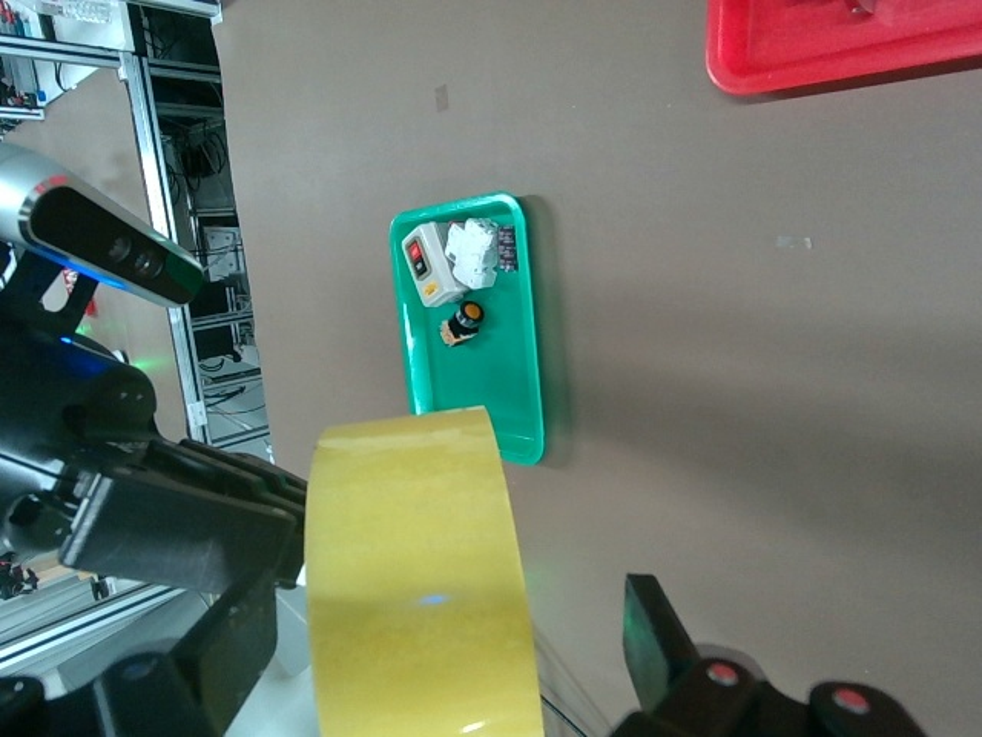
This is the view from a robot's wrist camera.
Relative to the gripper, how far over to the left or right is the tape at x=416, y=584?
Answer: Left by 1.0 cm.
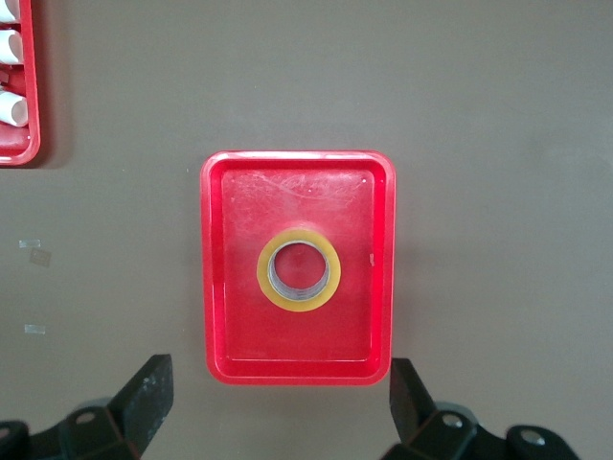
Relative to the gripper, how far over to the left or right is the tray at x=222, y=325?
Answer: Left by 11.3 cm.
